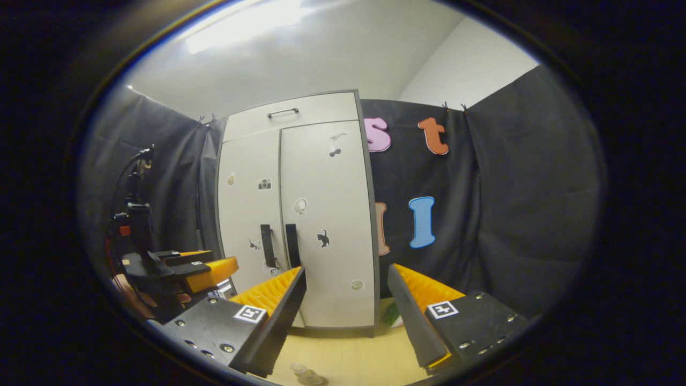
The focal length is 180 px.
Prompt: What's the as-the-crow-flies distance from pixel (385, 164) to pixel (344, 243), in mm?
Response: about 565 mm

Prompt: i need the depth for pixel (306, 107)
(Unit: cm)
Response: about 53.0 cm

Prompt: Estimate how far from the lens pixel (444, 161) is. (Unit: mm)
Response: about 879 mm

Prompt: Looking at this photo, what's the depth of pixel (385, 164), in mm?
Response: about 862 mm

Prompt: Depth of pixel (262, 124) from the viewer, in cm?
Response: about 52.4 cm

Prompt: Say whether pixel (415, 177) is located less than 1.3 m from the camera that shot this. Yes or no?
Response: yes

